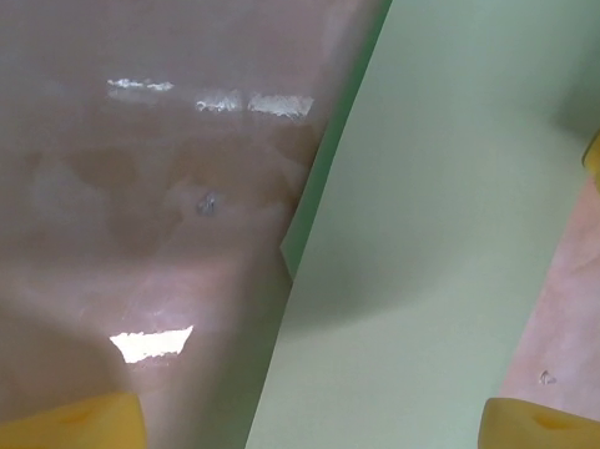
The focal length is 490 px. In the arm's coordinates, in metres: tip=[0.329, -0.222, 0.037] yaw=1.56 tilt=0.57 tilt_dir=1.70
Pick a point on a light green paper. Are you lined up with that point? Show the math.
Light green paper: at (520, 43)
Where the gripper would land: (257, 357)
Offset right in the image ~ 0.073 m
Offset up in the image ~ 0.068 m
Image right, in the arm's axes = (cos(yaw), sin(yaw)) = (cos(1.56), sin(1.56)) = (0.011, 1.000)
Image up, in the arm's axes = (-sin(yaw), cos(yaw)) = (-1.000, 0.011)
Move = offset right * image right + offset up * image up = 0.073 * (0.011, 1.000) + 0.068 * (-1.000, 0.011) = (-0.067, 0.074) m
New position = tip + move = (0.329, -0.222) + (-0.067, 0.074) = (0.262, -0.148) m
Length of the move = sqrt((-0.067)**2 + 0.074**2) = 0.100 m
Lined up (within 0.02 m)? 0.100 >= 0.02, so no
